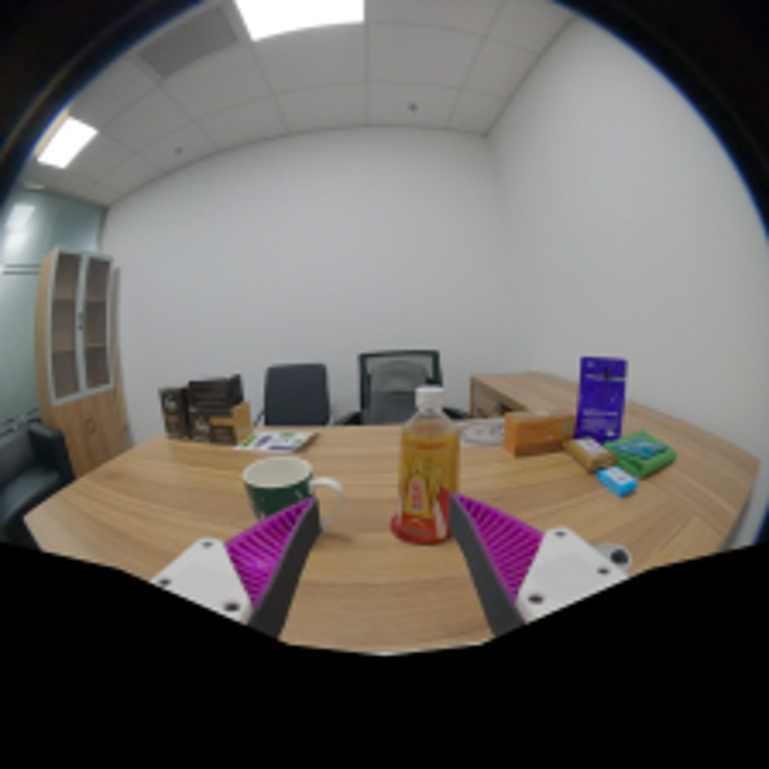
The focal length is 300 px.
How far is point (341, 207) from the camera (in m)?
1.638
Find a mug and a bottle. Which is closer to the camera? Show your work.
Mug: pixel (283, 475), depth: about 36.3 cm
Bottle: pixel (427, 478), depth: about 30.1 cm
Comparison: 30.1 < 36.3
Closer to the camera: bottle
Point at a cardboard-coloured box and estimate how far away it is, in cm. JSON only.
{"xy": [526, 434], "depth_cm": 54.0}
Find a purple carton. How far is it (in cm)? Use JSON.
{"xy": [602, 379], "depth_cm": 52.7}
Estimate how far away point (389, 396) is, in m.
1.378
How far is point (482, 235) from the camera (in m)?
1.727
